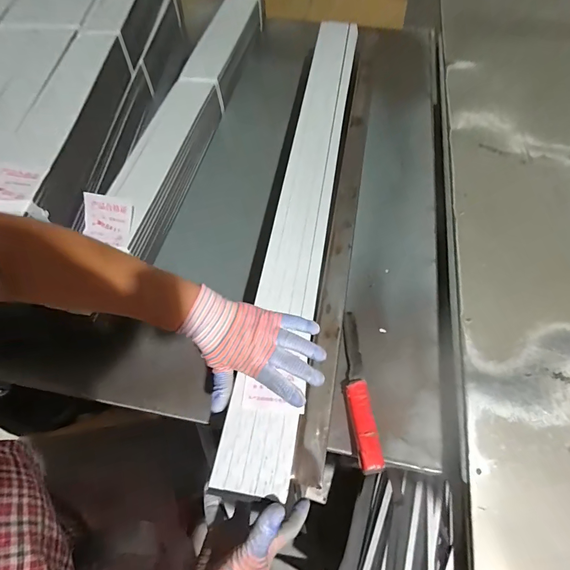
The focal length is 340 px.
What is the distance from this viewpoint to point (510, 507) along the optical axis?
0.428m

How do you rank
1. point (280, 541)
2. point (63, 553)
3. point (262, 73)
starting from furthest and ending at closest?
point (262, 73) > point (280, 541) > point (63, 553)

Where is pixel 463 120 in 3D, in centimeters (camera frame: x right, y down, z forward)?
(40.7, -37.6, 77.7)

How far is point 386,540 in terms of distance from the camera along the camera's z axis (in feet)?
3.315

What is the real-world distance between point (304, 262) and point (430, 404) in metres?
0.279

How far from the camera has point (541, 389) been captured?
1.615ft

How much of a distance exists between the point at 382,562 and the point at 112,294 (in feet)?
3.673

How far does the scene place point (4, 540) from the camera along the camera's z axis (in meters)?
0.216

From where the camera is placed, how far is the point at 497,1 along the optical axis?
41.96 inches

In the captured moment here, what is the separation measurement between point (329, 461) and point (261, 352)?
0.865 meters

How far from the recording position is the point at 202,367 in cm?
57.8

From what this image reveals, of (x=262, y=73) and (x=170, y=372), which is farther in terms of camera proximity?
(x=262, y=73)

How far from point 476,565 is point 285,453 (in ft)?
0.876

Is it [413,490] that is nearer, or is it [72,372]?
[72,372]

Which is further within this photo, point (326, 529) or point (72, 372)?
point (326, 529)

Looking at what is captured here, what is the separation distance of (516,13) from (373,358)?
1.160 m

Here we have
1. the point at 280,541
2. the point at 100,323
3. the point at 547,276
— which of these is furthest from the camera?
the point at 547,276

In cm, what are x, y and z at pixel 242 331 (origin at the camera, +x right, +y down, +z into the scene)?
(-5.2, 5.7, 41.9)

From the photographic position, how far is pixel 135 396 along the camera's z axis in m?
0.575

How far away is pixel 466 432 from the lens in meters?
0.468

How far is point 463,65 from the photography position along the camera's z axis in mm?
875

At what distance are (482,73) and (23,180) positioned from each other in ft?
3.441

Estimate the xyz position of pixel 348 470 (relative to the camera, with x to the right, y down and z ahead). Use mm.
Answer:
(200, 581, 1066)
